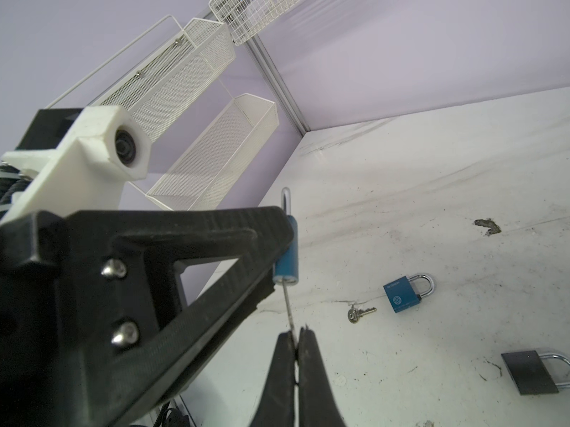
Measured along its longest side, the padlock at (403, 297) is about 7 cm.
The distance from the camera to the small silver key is 35 cm.
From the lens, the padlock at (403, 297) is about 32 cm away.
